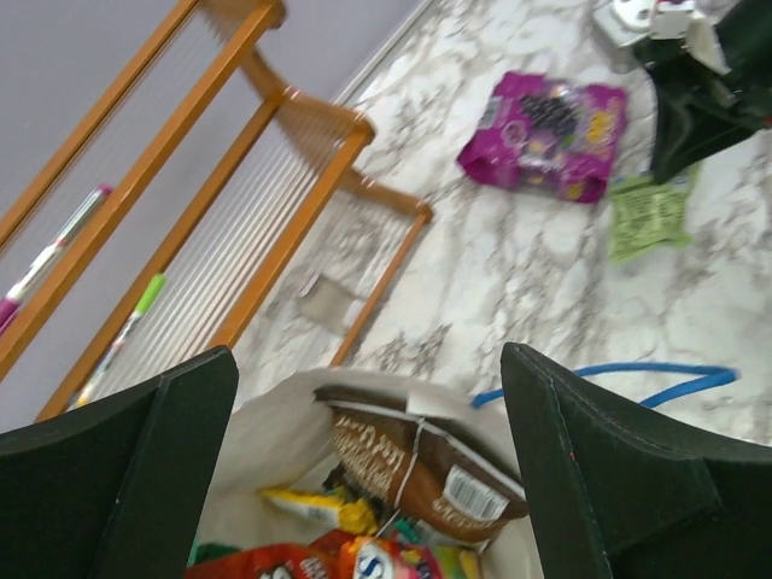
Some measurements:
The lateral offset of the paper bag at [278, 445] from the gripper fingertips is eight centimetres left.
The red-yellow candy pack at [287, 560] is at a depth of thirty-eight centimetres.
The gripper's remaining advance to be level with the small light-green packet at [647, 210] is twenty-four centimetres.
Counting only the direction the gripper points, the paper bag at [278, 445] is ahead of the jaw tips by seven centimetres.
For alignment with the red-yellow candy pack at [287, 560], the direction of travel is left.
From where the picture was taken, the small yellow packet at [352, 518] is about forty-three centimetres away.
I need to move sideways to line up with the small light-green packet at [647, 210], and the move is twenty-four centimetres right.
